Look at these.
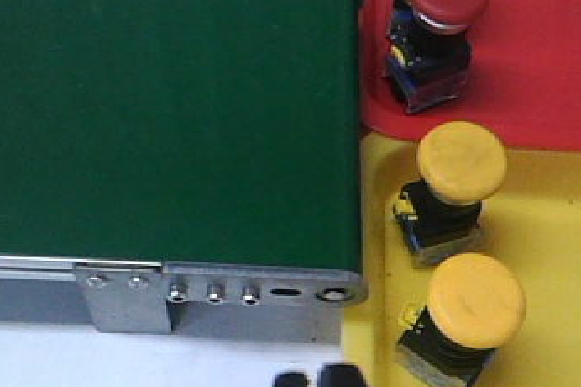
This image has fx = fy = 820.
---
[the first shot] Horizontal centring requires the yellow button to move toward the left.
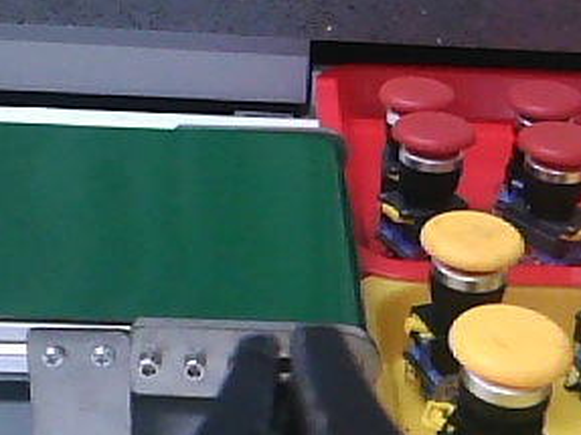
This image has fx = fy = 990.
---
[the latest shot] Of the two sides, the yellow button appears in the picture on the right.
